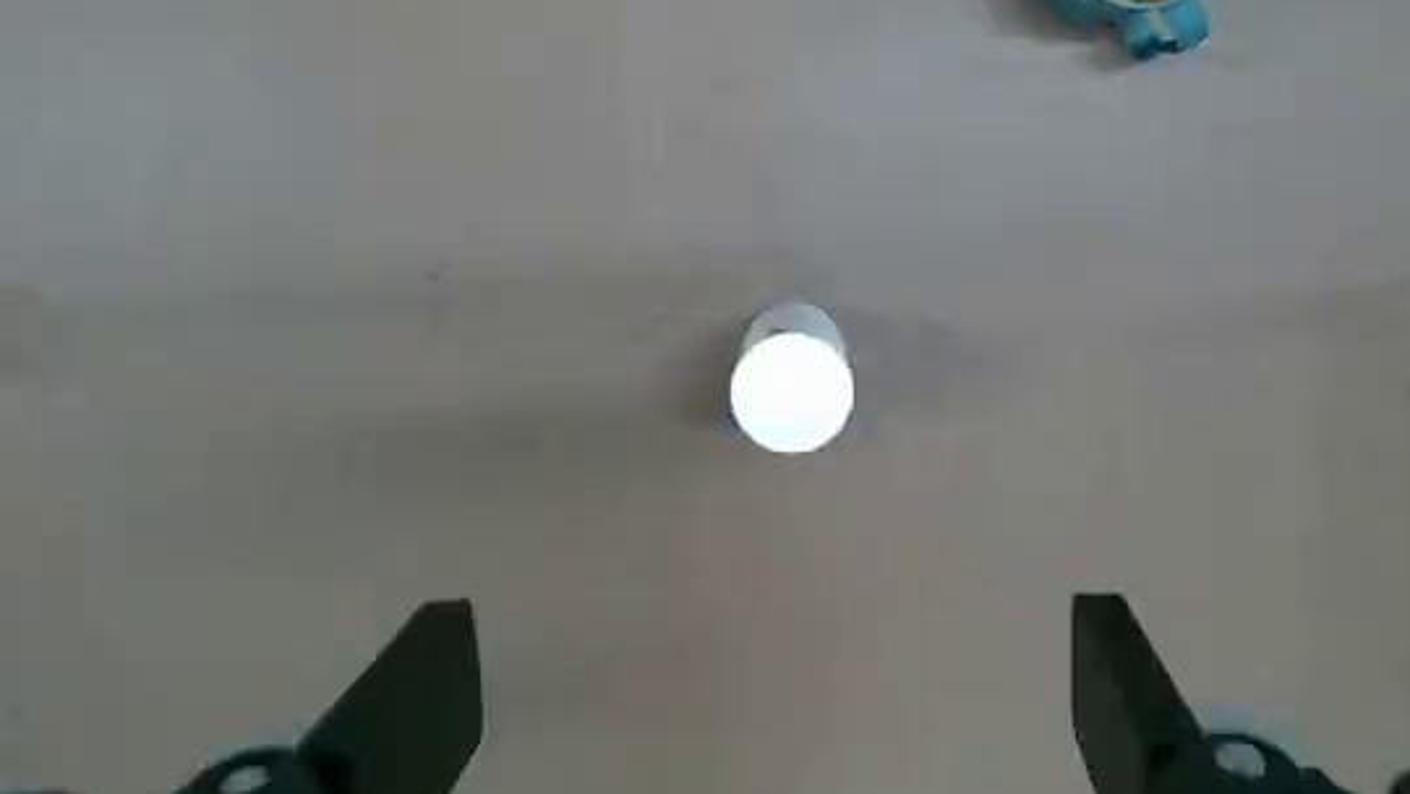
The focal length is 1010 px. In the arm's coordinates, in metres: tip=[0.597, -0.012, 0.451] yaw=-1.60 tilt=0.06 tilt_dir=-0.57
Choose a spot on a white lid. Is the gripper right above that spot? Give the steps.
White lid: at (792, 380)
Going straight down, the gripper lands at: (803, 296)
Error right in the picture ≈ -0.005 m
Error up in the picture ≈ -0.028 m
Picture right, in the arm's axes = (cos(yaw), sin(yaw)) = (cos(-1.60), sin(-1.60)) = (-0.029, -1.000)
Picture up, in the arm's axes = (-sin(yaw), cos(yaw)) = (1.000, -0.029)
Move = error right · picture right + error up · picture up = -0.005 · (-0.029, -1.000) + (-0.028) · (1.000, -0.029) = (-0.028, 0.006) m
Target = tip + move = (0.597, -0.012) + (-0.028, 0.006) = (0.569, -0.006) m
Distance to move = √((-0.028)² + 0.006²) = 0.029 m
Lined up (within 0.02 m)? 0.029 ≥ 0.02, so no
